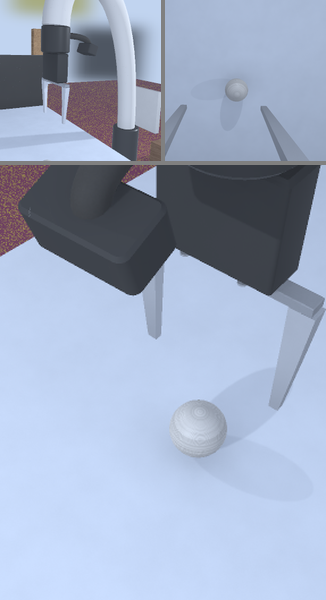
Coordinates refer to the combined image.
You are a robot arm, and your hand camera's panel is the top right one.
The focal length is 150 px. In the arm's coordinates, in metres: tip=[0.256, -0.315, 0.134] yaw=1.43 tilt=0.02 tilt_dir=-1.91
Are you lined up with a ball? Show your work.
Ball: at (236, 89)
Where the gripper would land: (225, 72)
Error right in the image ≈ 0.020 m
Error up in the image ≈ -0.017 m
Image right, in the arm's axes = (cos(yaw), sin(yaw)) = (cos(1.43), sin(1.43)) = (0.140, 0.990)
Image up, in the arm's axes = (-sin(yaw), cos(yaw)) = (-0.990, 0.140)
Move = error right · image right + error up · image up = 0.020 · (0.140, 0.990) + (-0.017) · (-0.990, 0.140) = (0.020, 0.017) m
Goal = tip + move = (0.256, -0.315) + (0.020, 0.017) = (0.276, -0.298) m
Length of the move = √(0.020² + 0.017²) = 0.026 m
Lined up (within 0.02 m)? 0.026 ≥ 0.02, so no
